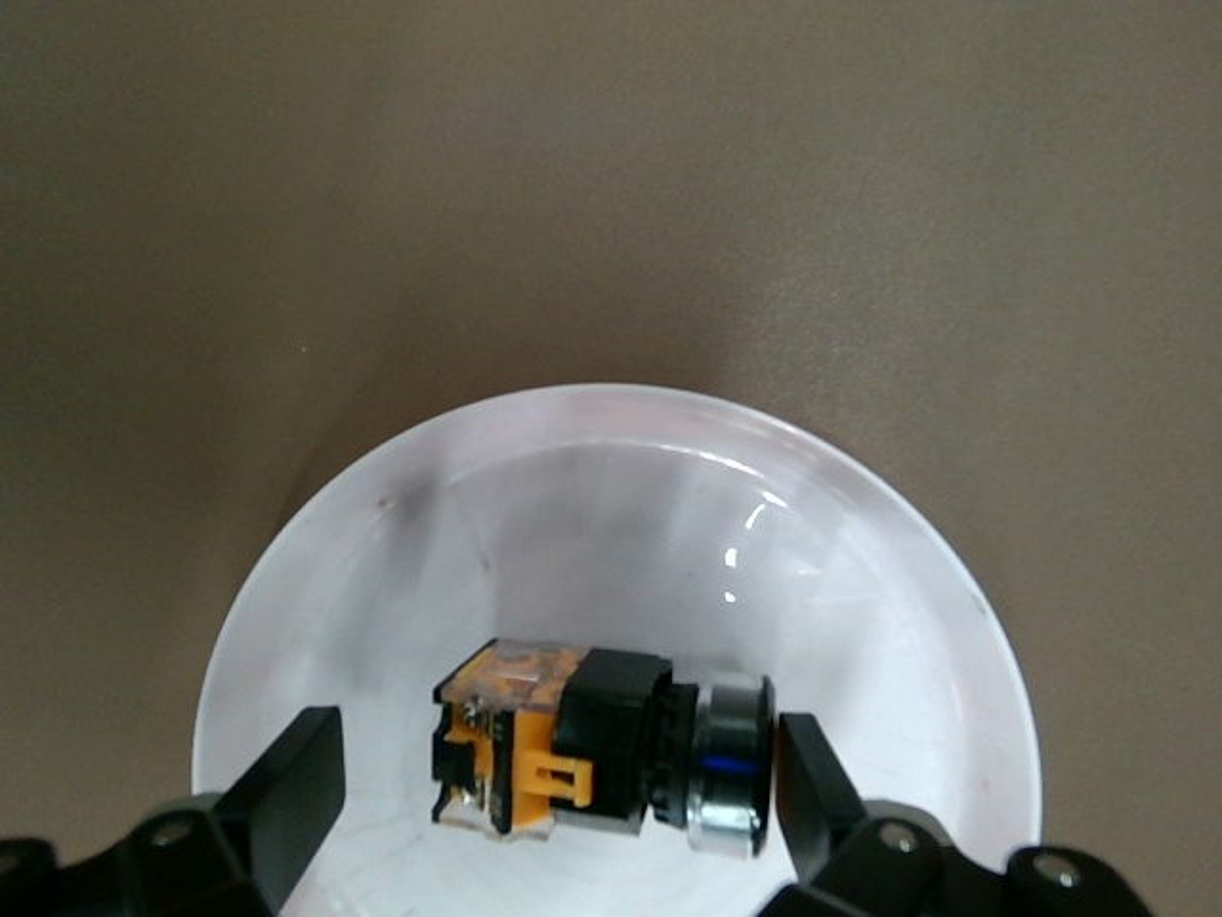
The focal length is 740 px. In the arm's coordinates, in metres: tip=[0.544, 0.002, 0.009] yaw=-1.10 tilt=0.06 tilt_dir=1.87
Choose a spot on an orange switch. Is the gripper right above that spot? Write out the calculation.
Orange switch: pixel (608, 755)
Going straight down, the gripper lands at: (567, 730)
Gap right in the picture ≈ 0.010 m
Gap up in the picture ≈ 0.006 m (measured parallel to the ground, though from here the point appears below the landing spot)
Picture right, in the arm's axes = (cos(yaw), sin(yaw)) = (cos(-1.10), sin(-1.10)) = (0.454, -0.891)
Picture up, in the arm's axes = (-sin(yaw), cos(yaw)) = (0.891, 0.454)
Move = gap right × picture right + gap up × picture up = 0.010 × (0.454, -0.891) + 0.006 × (0.891, 0.454) = (0.010, -0.006) m
Goal = tip + move = (0.544, 0.002) + (0.010, -0.006) = (0.554, -0.004) m
Distance to move = √(0.010² + (-0.006)²) = 0.012 m
Lined up (within 0.02 m)? 0.012 < 0.02, so yes
